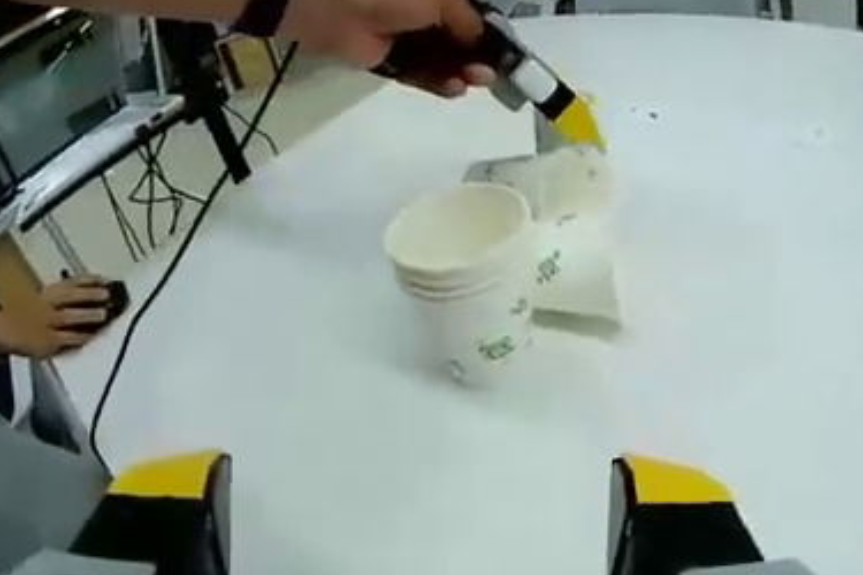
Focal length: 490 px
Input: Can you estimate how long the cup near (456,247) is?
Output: ~4.1 in
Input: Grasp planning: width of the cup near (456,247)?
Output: ~2.5 in
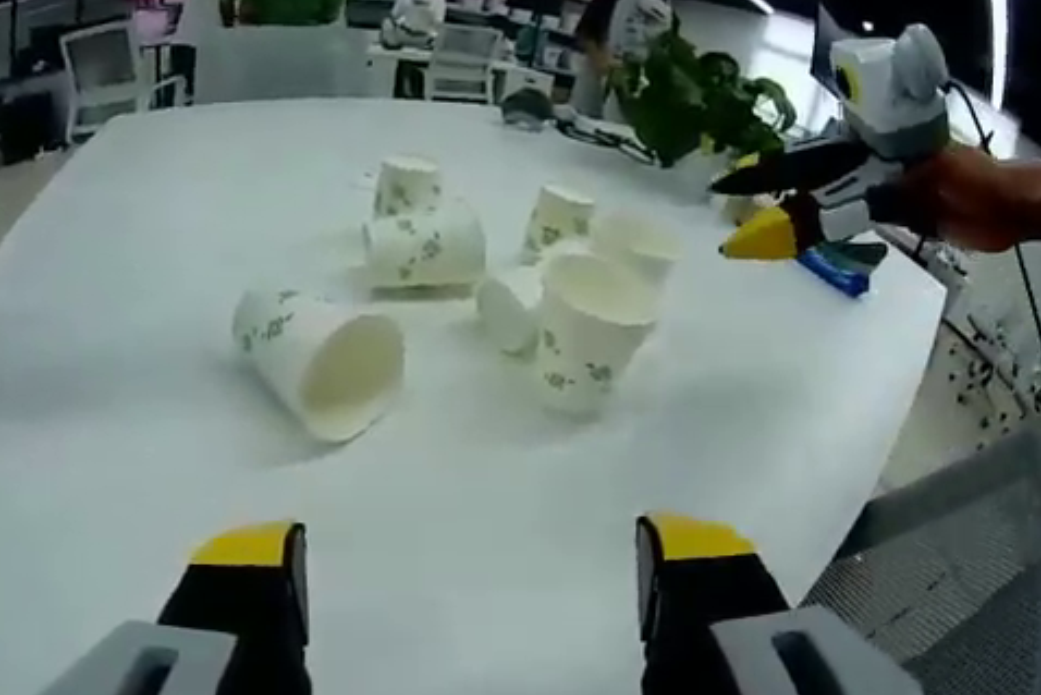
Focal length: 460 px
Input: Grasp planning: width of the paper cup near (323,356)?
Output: ~2.4 in
